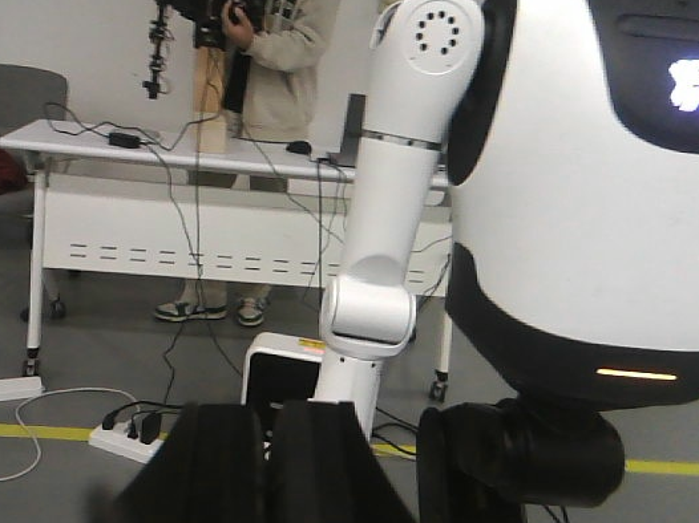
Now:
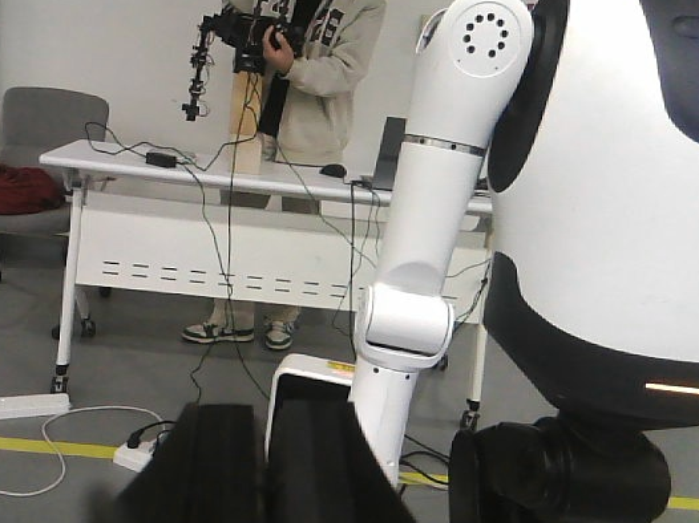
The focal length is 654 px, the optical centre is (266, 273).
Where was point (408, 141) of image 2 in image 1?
[367, 137]
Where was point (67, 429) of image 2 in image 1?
[41, 412]
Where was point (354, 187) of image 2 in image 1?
[320, 165]
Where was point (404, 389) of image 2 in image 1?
[370, 376]
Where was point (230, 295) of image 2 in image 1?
[200, 275]
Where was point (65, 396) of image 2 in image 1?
[38, 379]
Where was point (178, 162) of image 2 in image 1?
[142, 142]
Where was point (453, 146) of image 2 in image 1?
[410, 142]
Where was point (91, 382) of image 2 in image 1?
[63, 364]
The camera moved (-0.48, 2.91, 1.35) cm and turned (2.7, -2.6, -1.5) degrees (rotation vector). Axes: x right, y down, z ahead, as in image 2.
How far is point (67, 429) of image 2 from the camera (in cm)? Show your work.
In image 1: (41, 412)
Lens distortion: small
Corrected for the turn = (41, 412) rotated by (-2.7, 2.6, 1.5) degrees = (68, 437)
Parallax in y = 437 − 429 = 8 px, too small to triangulate
Depth ≈ 201.2 cm
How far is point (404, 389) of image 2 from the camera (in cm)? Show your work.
In image 1: (370, 376)
Lens distortion: small
Corrected for the turn = (370, 376) rotated by (-2.7, 2.6, 1.5) degrees = (399, 412)
Parallax in y = 412 − 389 = 23 px
Pixels from centre = 412 − 273 = 139 px
Depth = (focal length × move down − pixels from centre × move ahead) ÷ parallax = (654 × 2.91 − 139 × 1.35) ÷ 23 = (1903.14 − 187.65) ÷ 23 = 1715.49 ÷ 23 = 74.6 cm
